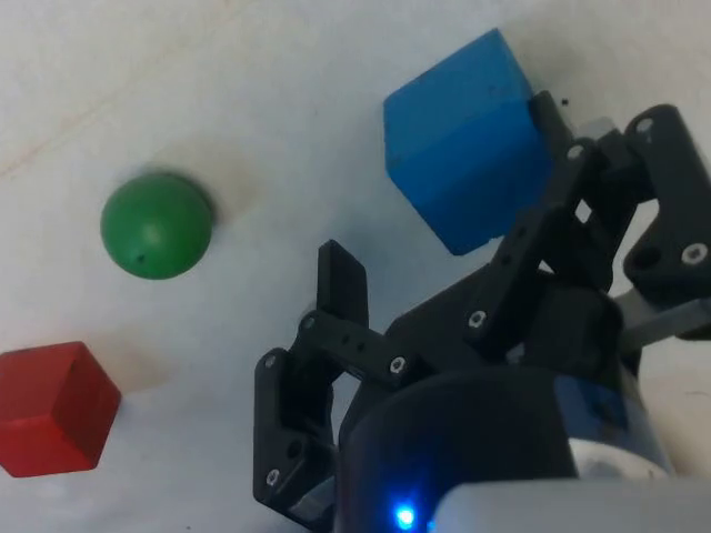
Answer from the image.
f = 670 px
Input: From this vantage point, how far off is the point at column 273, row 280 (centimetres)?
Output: 33.0 cm.
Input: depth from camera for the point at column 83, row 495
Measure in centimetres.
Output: 47.0 cm.
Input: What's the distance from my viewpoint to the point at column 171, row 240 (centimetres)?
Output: 26.5 cm.
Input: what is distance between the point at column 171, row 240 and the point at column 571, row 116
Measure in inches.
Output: 6.5 in.
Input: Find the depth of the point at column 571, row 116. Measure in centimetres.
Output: 26.7 cm.
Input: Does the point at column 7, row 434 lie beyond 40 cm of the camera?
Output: Nope.
